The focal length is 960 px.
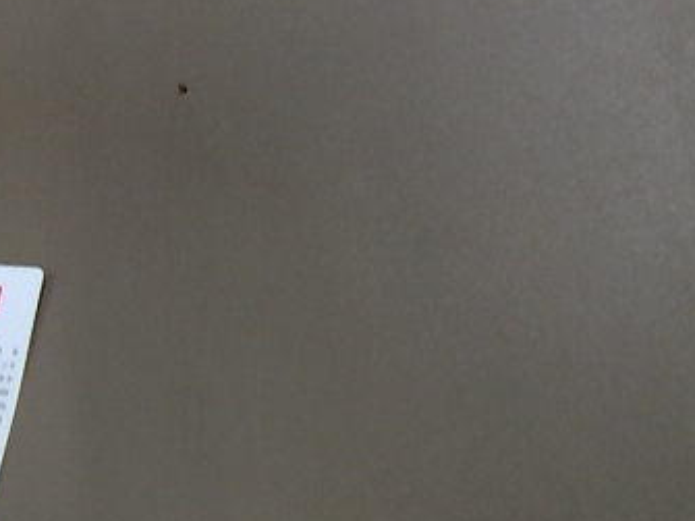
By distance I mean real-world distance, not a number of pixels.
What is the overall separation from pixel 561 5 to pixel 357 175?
85 millimetres

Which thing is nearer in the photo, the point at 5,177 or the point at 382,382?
the point at 382,382

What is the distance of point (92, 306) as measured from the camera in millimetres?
325

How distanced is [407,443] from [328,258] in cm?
6.5

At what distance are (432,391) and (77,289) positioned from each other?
5.05 inches

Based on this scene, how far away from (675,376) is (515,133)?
0.091 meters

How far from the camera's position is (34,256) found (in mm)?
339

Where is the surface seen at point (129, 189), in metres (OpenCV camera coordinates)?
(-0.074, -0.024, 0.337)

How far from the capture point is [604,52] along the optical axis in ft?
0.992

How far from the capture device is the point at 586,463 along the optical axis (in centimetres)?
26.0

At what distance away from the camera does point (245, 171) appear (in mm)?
326

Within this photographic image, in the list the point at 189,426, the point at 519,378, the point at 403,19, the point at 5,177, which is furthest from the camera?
the point at 5,177

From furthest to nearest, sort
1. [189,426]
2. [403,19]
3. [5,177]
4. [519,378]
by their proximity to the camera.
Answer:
[5,177] → [403,19] → [189,426] → [519,378]

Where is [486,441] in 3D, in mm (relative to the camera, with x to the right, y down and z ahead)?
(40, 52, 271)

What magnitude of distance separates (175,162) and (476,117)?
0.341 ft

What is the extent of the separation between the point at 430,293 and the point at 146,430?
0.327 feet

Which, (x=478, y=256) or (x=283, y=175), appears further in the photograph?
(x=283, y=175)

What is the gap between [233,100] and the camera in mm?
337

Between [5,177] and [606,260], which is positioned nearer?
[606,260]

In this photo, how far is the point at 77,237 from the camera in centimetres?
33.6

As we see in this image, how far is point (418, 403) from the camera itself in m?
0.281

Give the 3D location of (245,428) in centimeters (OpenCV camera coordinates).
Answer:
(-3.1, 5.2, 29.4)

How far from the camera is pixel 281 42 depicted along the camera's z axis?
34.0cm
